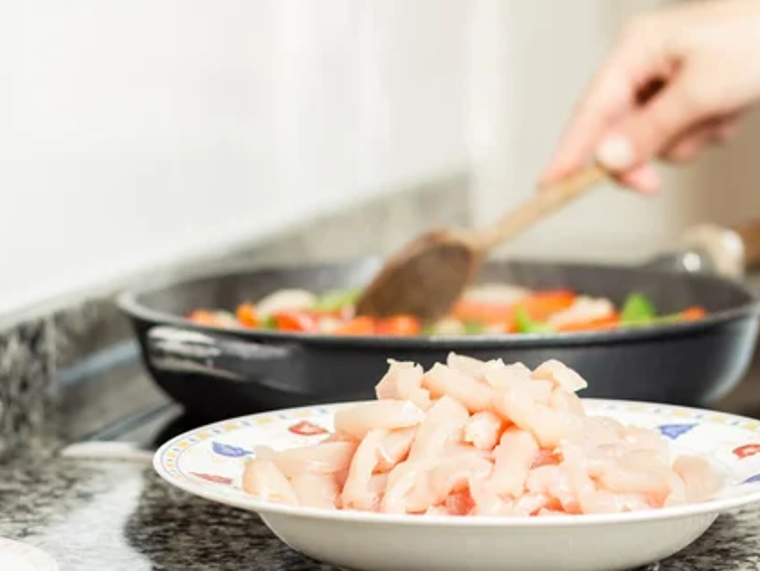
What depth would a depth sensor at the camera report for the surface at (436, 245)? Report lengths in meters. 1.28 m
From where the camera stands, is the frying pan seen at (595, 357) or the wooden spoon closer? The frying pan
is the food in pan seen at (456, 321) closer than 2 m to the camera Yes
Find the distance between the wooden spoon seen at (458, 256) and the food in pan seen at (456, 321). Report lengths in meters. 0.04 m
Please give distance of the frying pan seen at (595, 357) from the pile of raw chicken seen at (481, 451). Report lengths in meters. 0.18 m
